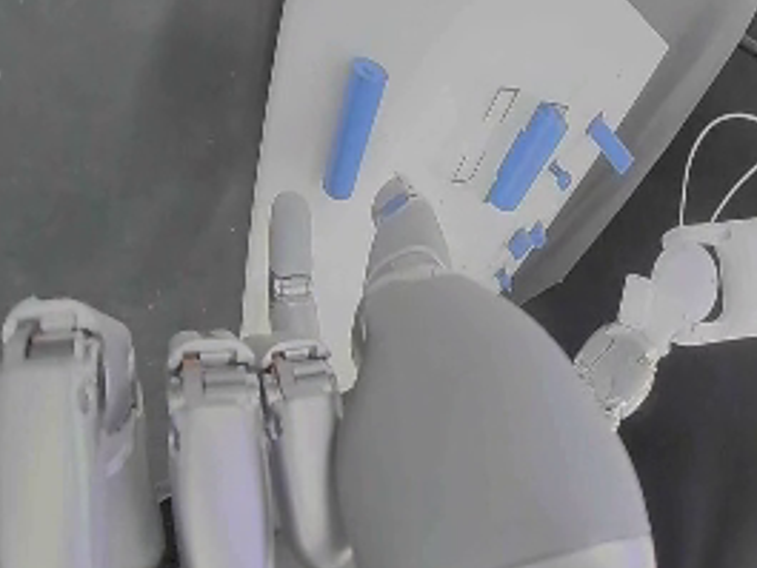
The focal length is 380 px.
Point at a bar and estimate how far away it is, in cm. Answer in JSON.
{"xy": [358, 127], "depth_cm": 15.3}
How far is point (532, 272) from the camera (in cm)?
60.6
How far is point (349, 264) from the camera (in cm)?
24.1
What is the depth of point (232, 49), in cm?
11.8
